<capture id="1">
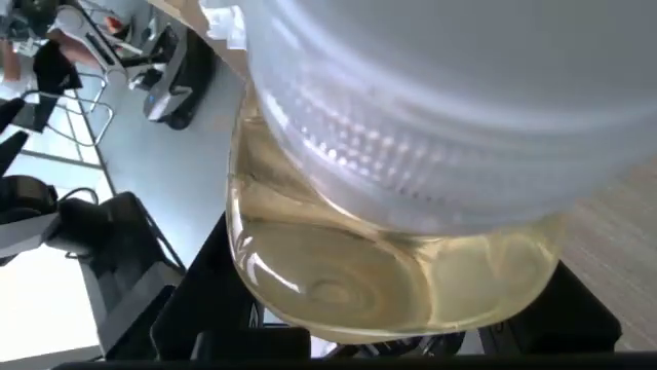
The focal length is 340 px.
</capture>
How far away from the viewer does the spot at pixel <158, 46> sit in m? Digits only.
1.94
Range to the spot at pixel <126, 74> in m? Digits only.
1.84
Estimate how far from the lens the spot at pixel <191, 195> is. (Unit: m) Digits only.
1.87
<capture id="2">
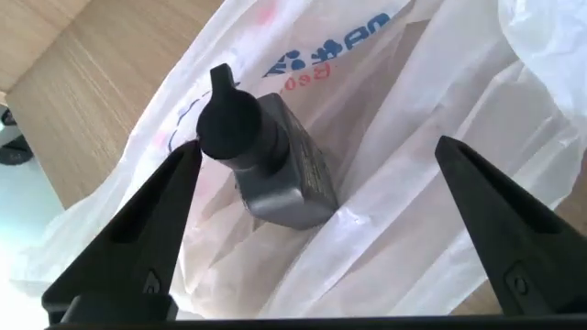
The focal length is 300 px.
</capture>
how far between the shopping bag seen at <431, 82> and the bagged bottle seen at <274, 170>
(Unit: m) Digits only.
0.15
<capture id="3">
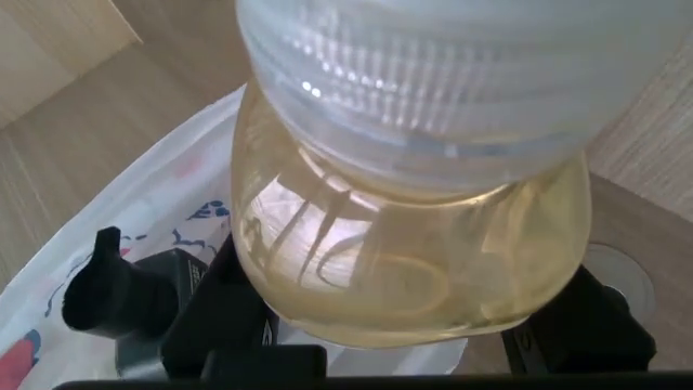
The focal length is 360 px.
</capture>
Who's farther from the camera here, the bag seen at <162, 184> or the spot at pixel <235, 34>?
spot at pixel <235, 34>
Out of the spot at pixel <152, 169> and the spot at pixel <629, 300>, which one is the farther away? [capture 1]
spot at pixel <152, 169>
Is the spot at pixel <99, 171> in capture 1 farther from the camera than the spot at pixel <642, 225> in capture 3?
Yes
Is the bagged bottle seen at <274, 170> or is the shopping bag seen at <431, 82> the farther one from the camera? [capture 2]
shopping bag
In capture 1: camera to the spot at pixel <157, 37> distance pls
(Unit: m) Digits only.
1.96
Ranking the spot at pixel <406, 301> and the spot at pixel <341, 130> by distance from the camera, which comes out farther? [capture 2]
spot at pixel <341, 130>
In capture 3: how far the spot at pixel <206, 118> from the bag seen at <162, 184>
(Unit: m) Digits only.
0.04
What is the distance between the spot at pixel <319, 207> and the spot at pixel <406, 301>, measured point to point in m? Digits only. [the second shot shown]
0.07
